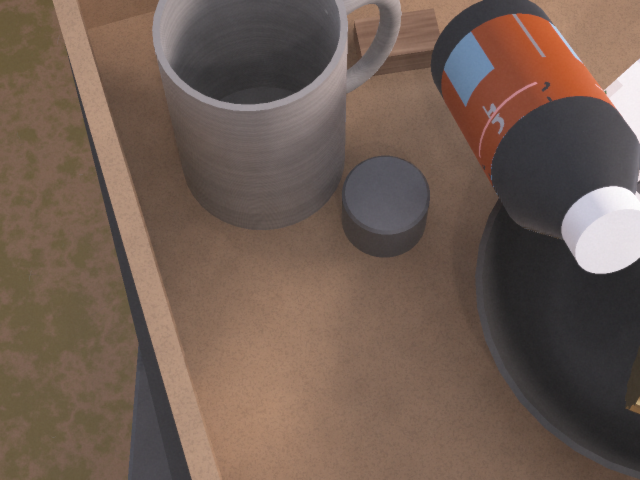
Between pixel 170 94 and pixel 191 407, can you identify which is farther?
pixel 170 94

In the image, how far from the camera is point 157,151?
24.27 inches

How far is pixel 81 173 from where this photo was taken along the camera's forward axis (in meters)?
1.53

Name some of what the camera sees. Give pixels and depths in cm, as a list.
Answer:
- bottle [542,130]: 45.9 cm
- block [407,44]: 62.2 cm

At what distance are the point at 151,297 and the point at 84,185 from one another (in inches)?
42.95

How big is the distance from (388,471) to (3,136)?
111.1cm

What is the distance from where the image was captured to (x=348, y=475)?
55.0cm

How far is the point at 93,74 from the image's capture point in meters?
0.50

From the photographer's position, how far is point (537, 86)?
0.48m

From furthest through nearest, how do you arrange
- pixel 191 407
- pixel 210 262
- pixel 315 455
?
pixel 210 262 > pixel 315 455 > pixel 191 407

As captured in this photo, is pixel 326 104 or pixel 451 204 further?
pixel 451 204

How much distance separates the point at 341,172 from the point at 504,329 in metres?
0.12

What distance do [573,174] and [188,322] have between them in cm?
20.8

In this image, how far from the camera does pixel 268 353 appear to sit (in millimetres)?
573

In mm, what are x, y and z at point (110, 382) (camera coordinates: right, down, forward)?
(-237, 161, 1420)

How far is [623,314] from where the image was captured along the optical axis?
57.5cm

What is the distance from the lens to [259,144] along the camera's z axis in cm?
52.1

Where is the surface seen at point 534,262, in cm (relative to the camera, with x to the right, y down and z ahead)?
(9.8, 1.0, 57.5)
